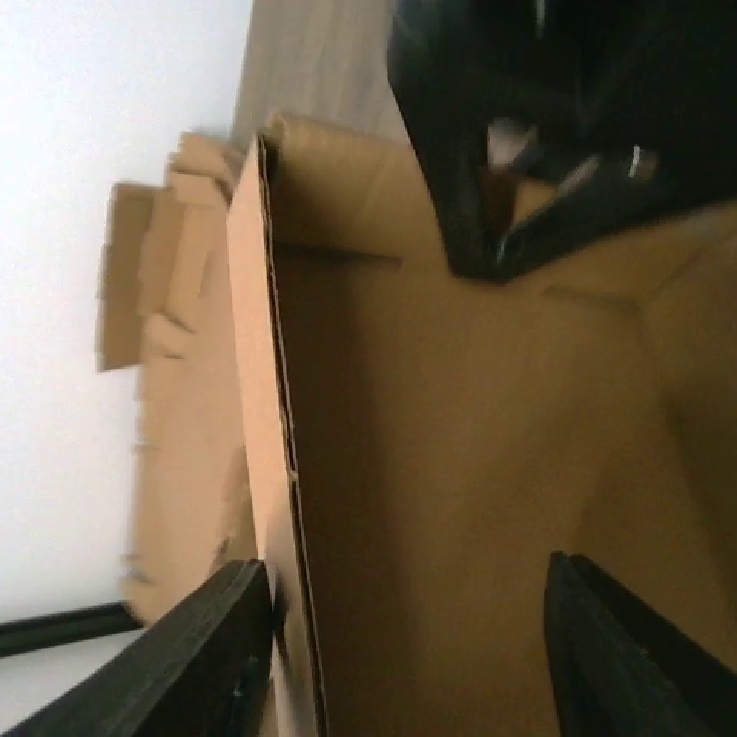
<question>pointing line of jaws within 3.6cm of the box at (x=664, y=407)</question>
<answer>nope</answer>
